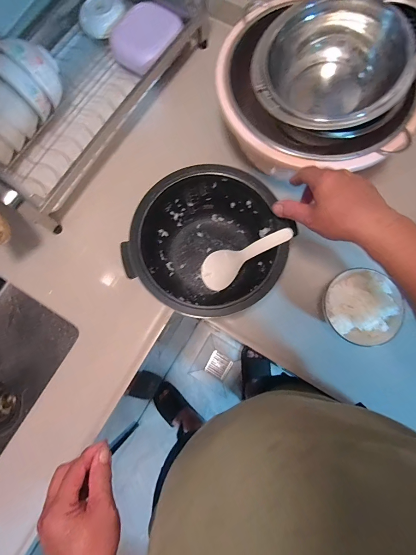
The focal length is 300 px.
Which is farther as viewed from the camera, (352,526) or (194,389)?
(194,389)

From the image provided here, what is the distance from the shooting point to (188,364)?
4.451 feet

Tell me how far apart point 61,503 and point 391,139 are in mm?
666

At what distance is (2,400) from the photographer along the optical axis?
0.779 m

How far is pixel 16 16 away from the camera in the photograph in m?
0.609

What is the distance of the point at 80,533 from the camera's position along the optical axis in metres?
0.308

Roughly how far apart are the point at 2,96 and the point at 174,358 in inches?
43.56

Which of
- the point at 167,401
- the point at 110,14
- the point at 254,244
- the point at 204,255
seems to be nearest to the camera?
the point at 254,244

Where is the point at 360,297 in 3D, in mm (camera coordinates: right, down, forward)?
(246, 32, 475)

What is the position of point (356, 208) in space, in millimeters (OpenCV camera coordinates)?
(173, -80, 343)

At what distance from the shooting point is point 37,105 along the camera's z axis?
531mm

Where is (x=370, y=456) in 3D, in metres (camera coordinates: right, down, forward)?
(0.129, 0.143, 0.236)

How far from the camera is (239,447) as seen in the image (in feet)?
0.955

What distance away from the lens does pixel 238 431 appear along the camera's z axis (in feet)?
1.030

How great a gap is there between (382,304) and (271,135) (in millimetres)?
365

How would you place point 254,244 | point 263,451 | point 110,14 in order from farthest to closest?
1. point 110,14
2. point 254,244
3. point 263,451

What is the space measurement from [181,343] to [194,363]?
0.357 feet

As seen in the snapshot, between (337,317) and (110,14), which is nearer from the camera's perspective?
(337,317)

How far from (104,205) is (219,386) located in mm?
948

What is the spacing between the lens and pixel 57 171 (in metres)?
0.574

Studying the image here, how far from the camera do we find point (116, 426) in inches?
47.64

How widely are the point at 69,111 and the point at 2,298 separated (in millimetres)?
508

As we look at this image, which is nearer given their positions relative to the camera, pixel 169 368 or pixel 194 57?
pixel 194 57
